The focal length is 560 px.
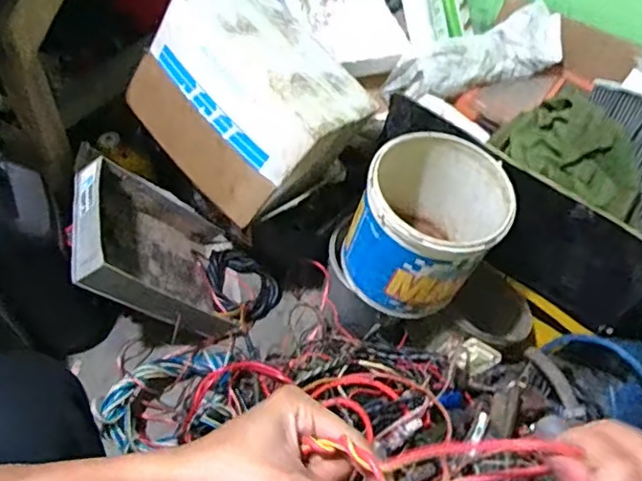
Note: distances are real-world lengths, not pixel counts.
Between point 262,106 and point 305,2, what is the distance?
359mm

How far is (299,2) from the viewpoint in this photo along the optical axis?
959mm

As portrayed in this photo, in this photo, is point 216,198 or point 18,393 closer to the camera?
point 18,393

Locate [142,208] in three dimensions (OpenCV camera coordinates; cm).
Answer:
(-29.6, -5.2, 91.0)

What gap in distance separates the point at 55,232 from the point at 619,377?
846 mm

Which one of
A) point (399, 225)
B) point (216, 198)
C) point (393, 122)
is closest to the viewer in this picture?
point (399, 225)

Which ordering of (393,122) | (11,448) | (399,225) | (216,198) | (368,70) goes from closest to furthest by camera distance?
(11,448) < (399,225) < (216,198) < (393,122) < (368,70)

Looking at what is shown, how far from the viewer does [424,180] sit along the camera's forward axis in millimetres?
851

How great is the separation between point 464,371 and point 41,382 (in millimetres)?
593

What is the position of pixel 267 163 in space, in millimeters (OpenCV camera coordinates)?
(-71, -101, 733)

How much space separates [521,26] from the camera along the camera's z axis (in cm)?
97.4

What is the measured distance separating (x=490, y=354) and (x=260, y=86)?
0.506 metres

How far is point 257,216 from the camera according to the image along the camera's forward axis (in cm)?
78.5

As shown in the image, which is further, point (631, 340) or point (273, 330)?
point (273, 330)

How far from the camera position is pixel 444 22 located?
3.208 ft

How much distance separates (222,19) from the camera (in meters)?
0.714

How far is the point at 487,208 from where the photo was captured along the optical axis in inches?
32.04

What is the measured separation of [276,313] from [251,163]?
0.333m

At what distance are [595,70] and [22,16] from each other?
2.840 feet

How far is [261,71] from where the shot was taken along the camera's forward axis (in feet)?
2.314

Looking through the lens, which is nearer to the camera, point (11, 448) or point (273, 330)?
point (11, 448)

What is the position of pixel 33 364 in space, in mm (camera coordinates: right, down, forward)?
(-225, 98, 422)

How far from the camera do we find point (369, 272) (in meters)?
0.771
